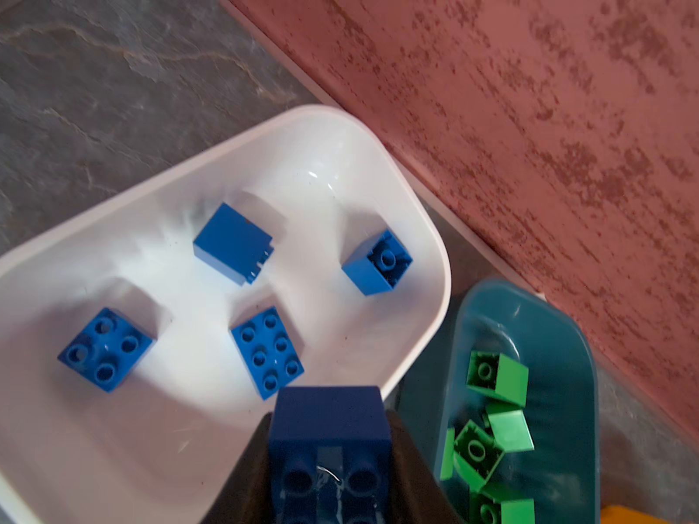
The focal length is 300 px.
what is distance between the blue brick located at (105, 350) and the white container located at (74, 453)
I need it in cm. 4.5 cm
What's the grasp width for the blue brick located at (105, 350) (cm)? 3.2 cm
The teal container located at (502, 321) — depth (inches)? 11.2 in
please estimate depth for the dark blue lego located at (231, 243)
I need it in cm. 18.6 cm
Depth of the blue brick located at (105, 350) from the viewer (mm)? 160 mm
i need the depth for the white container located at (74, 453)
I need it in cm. 14.2 cm
